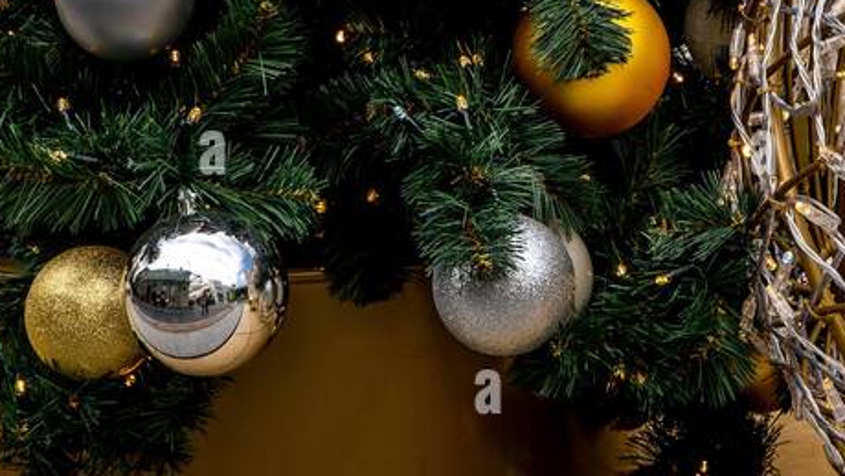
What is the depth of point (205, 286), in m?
2.834
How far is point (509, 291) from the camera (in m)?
2.920
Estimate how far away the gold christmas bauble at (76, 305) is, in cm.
293.0
